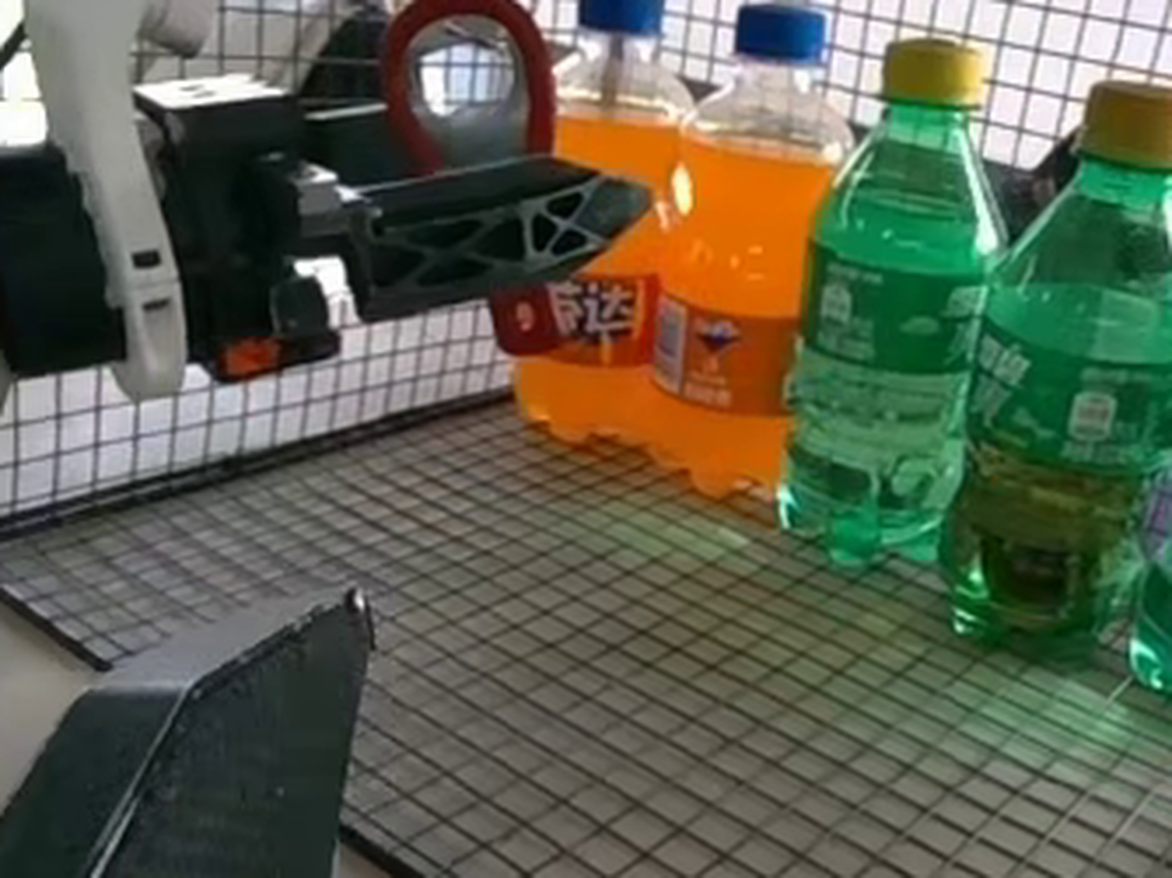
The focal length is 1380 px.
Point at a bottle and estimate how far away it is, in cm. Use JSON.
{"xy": [1093, 330], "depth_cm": 36.4}
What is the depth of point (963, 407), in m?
0.397
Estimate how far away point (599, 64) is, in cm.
47.6
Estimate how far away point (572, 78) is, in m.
0.479
